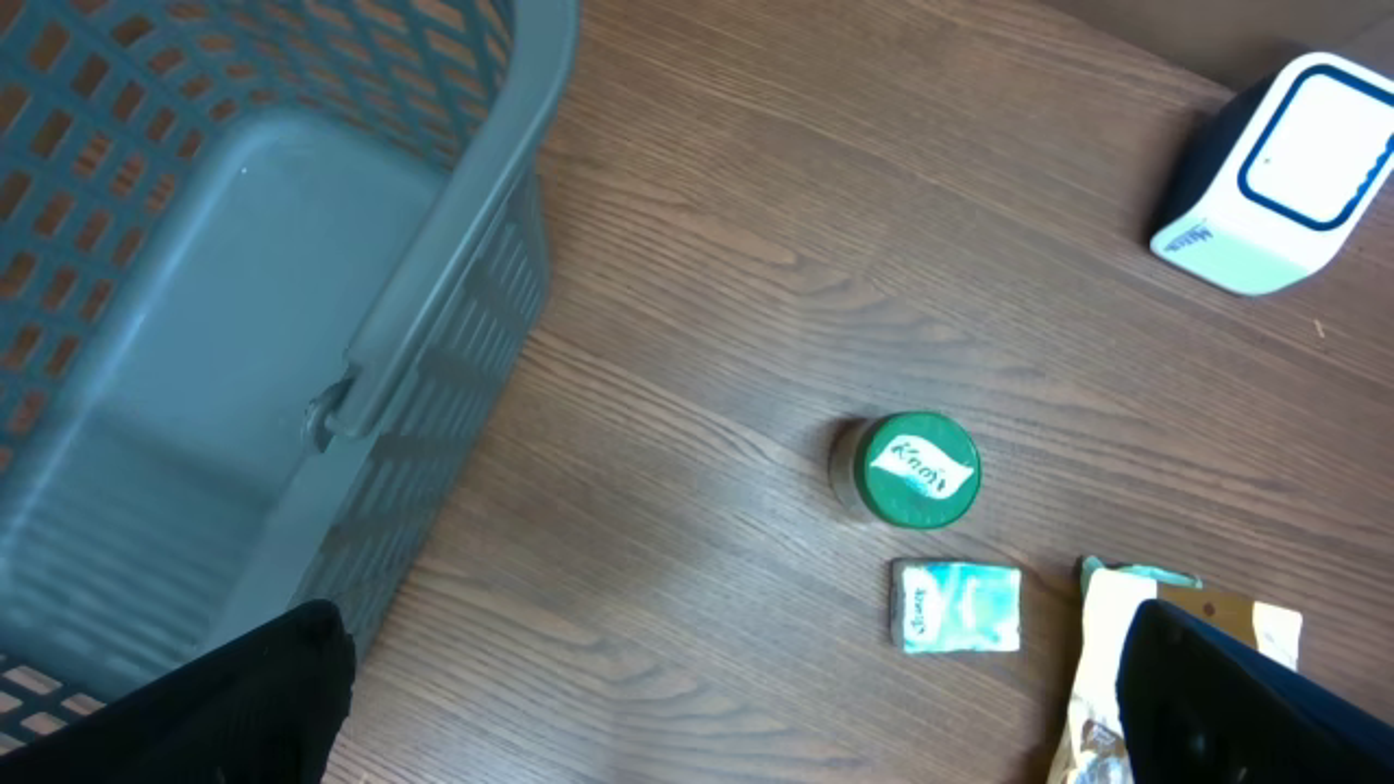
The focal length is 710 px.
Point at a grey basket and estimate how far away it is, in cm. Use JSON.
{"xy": [273, 251], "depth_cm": 44.5}
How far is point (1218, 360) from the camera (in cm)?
48.8
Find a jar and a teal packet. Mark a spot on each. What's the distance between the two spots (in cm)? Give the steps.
Jar: pixel (902, 464), depth ≈ 38.7 cm
Teal packet: pixel (955, 599), depth ≈ 43.5 cm
Gap across the image ≈ 10.0 cm
Depth gap = 43.5 - 38.7 = 4.8 cm
Straight-line distance = √(gap across the image² + depth gap²) = √(10.0² + 4.8²) = 11.1 cm
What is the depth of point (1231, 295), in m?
0.494
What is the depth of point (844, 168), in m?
0.494
